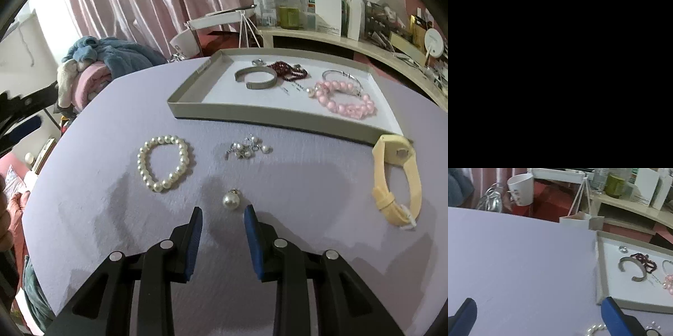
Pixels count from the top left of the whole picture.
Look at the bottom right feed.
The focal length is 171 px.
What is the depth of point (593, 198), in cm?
65.0
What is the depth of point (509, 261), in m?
0.318
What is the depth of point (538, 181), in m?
0.804
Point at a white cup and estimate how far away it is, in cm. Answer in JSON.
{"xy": [521, 190], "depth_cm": 58.1}
